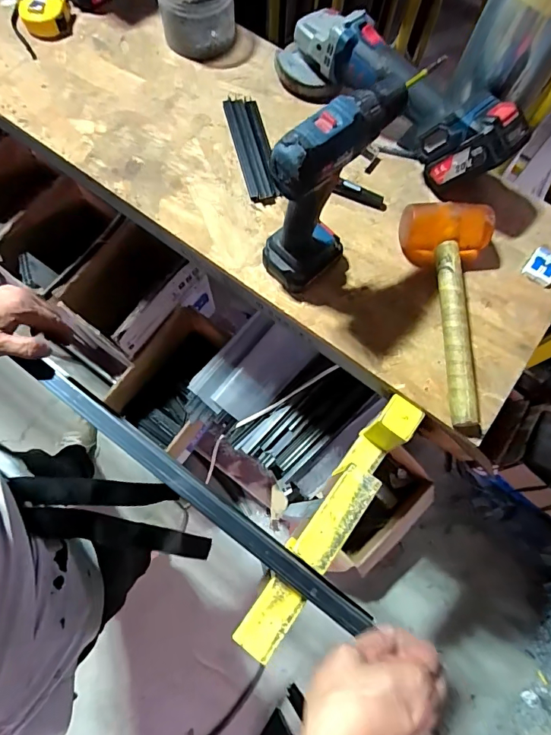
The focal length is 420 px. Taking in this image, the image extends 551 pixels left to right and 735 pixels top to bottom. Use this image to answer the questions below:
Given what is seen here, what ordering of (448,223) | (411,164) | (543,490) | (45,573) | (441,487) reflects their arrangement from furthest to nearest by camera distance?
1. (441,487)
2. (543,490)
3. (411,164)
4. (448,223)
5. (45,573)

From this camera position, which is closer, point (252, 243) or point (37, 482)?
point (37, 482)

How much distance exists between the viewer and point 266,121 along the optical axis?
0.663 m

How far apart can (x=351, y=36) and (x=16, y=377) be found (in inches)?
54.56

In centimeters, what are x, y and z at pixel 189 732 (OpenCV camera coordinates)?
(-23.5, 99.8, 112.9)

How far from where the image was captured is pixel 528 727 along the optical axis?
120.4cm

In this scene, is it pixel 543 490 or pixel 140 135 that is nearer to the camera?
pixel 140 135

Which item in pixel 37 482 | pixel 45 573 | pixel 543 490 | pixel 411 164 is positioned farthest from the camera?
pixel 543 490

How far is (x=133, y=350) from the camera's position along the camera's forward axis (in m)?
1.044

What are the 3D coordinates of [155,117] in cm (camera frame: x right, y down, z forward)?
(-18.0, -37.4, 63.7)

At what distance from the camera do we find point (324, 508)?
47.9 centimetres

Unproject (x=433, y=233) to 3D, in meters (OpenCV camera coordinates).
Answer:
(0.203, -0.171, 0.550)

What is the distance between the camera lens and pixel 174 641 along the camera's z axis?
1.224 m

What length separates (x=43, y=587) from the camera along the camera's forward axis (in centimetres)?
38.8

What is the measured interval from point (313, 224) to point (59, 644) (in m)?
0.503

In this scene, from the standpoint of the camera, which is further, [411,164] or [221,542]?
[221,542]

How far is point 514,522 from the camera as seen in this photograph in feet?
4.423

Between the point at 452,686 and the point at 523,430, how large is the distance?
769mm

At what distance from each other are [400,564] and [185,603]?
676mm

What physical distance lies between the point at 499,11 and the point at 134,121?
19.29 inches

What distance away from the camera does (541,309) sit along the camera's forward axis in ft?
1.857

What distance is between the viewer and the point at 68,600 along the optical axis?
41.3 centimetres

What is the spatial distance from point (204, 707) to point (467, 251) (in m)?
1.335
